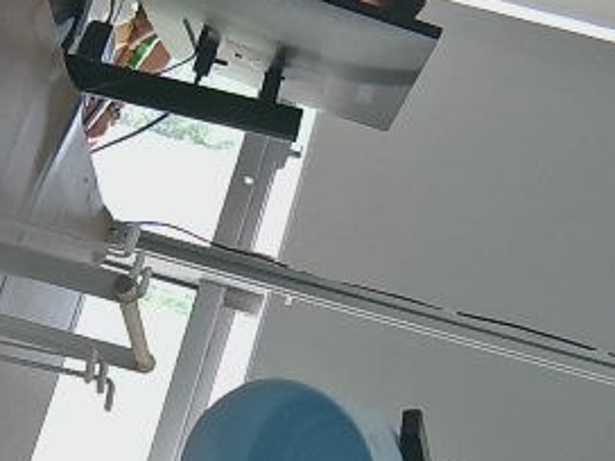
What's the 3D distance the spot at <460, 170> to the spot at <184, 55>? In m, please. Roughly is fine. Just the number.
1.6
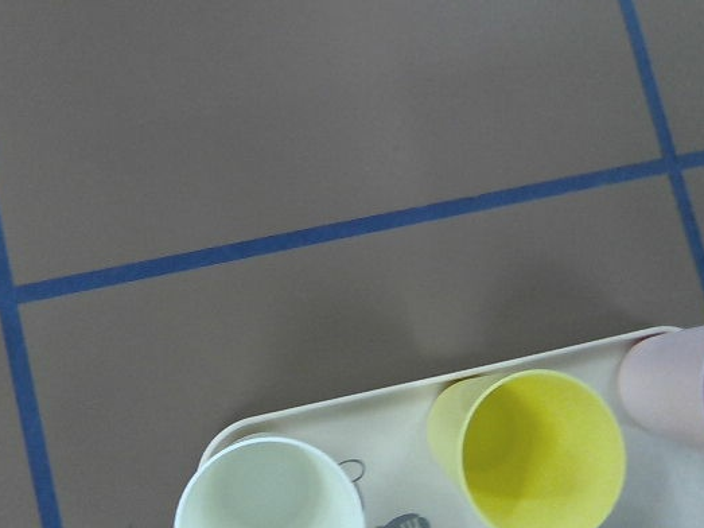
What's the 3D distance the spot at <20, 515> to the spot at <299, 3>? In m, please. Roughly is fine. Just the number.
0.3
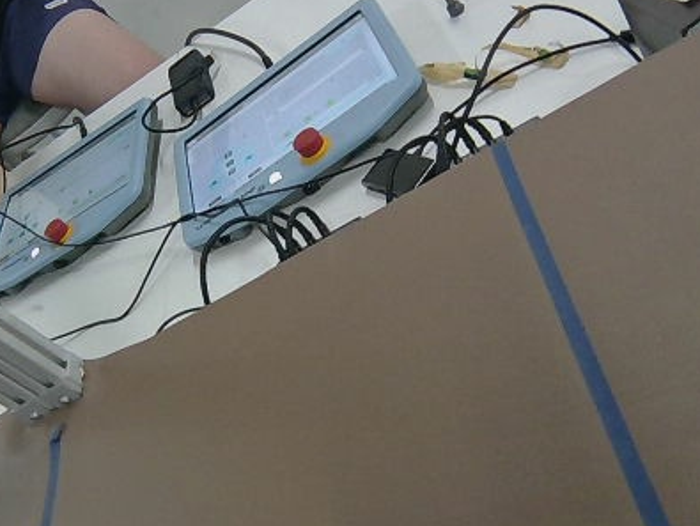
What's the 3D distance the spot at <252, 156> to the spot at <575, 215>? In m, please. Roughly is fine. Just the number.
0.5
